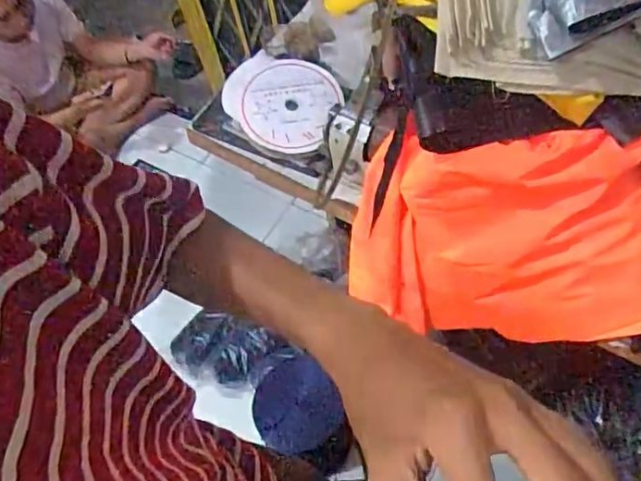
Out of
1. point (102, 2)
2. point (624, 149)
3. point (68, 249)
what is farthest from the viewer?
point (102, 2)

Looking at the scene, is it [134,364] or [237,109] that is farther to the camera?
[237,109]

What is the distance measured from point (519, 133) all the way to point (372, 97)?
0.261 meters

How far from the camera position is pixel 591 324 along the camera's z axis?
2.649 ft

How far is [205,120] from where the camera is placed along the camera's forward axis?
1083 mm

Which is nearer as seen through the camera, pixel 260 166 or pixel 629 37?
pixel 629 37

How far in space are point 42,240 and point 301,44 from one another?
97.8cm

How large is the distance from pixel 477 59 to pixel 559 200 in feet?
0.748

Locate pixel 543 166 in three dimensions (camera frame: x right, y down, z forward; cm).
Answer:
(29.8, -10.0, 71.6)

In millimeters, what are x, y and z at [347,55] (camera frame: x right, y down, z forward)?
(51, -343, 1014)

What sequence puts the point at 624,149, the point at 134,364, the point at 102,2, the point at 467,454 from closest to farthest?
the point at 467,454 → the point at 134,364 → the point at 624,149 → the point at 102,2

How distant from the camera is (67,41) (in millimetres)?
1817

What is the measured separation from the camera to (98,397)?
1.079 feet

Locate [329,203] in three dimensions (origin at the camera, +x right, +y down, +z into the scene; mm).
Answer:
(18, -68, 1020)

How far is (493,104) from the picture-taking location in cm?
70.0

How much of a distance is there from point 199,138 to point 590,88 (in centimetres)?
72.9

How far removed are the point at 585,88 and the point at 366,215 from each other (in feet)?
1.363

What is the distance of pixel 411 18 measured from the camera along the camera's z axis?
0.739 metres

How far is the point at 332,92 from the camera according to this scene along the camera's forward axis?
1045mm

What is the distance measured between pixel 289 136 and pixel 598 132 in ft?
1.754

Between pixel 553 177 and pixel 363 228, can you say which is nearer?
pixel 553 177

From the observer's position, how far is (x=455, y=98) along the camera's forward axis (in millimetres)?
705

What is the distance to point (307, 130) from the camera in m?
1.006
